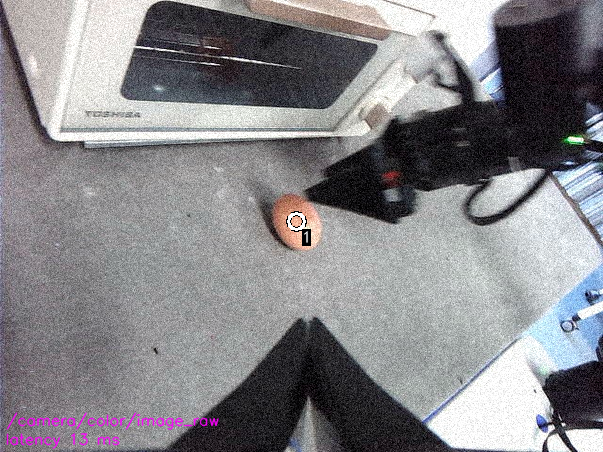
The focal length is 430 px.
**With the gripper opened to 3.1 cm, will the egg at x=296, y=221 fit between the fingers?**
No.

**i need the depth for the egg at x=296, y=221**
40.4 cm.

